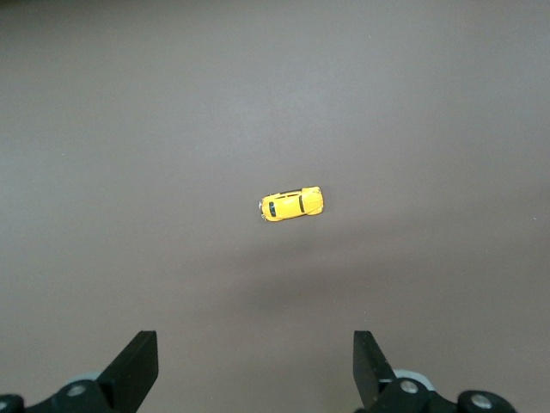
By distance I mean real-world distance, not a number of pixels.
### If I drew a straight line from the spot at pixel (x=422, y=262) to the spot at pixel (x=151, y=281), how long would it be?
approx. 49.5 cm

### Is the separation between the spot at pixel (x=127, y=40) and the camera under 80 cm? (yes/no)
yes

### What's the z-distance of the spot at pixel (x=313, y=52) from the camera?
approx. 54.9 cm

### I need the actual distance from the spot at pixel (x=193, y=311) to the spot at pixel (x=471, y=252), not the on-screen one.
approx. 51.6 cm

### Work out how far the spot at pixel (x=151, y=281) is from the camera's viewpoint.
approx. 61.6 cm

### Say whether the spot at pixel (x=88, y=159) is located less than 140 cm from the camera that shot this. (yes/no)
yes

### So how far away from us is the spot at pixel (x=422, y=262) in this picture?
approx. 59.4 cm

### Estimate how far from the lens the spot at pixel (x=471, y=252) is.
approx. 58.8 cm

